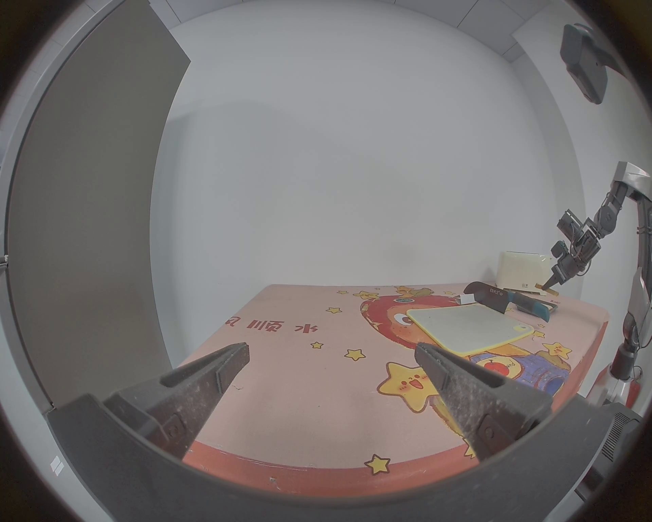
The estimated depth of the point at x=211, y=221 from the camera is sixty-two centimetres.
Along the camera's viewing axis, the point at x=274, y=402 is fifteen centimetres out.
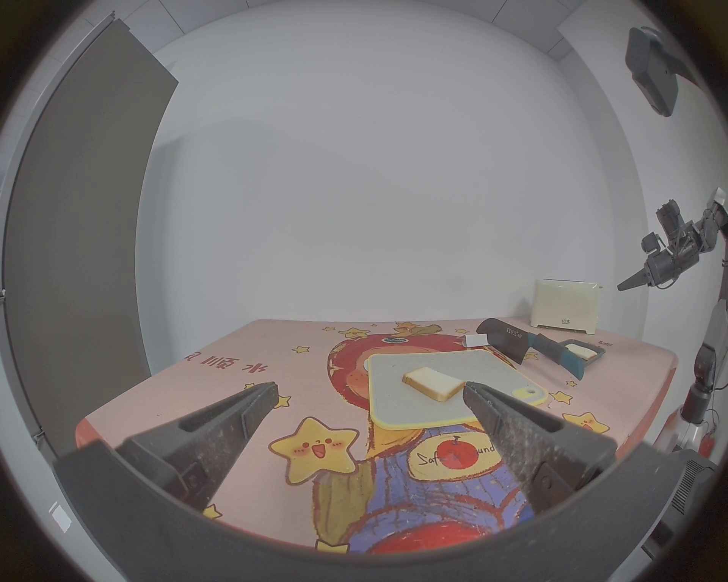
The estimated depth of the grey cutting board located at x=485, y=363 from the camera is thirty-two centimetres.
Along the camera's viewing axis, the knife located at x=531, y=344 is twenty-eight centimetres out.
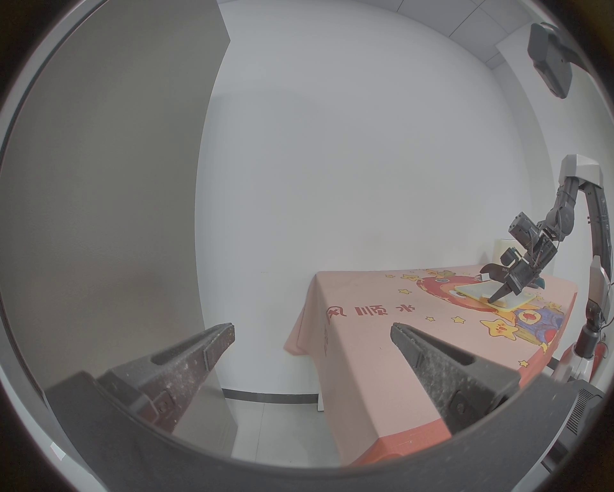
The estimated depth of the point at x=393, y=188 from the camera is sixty-four centimetres.
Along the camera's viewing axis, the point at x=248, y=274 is sixty-three centimetres out.
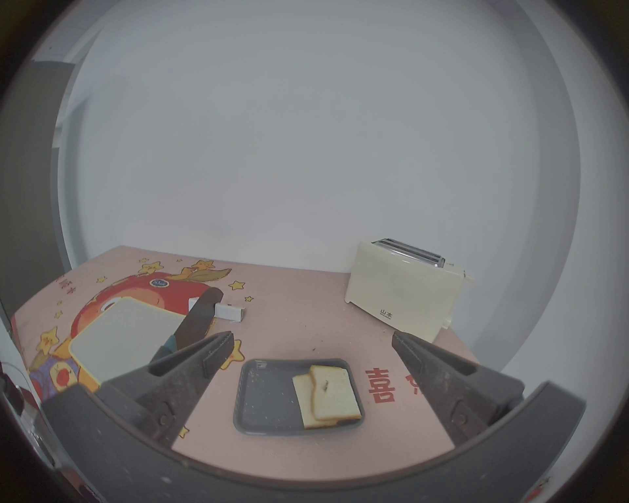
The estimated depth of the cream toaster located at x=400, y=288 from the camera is thirty centimetres.
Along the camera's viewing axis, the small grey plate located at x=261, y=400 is seventeen centimetres out.
